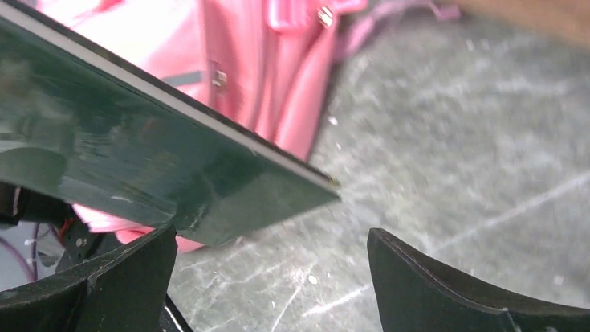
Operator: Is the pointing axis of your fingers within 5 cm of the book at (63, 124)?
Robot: no
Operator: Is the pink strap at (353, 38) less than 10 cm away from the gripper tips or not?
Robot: no
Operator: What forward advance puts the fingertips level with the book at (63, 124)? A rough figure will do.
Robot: approximately 5 cm
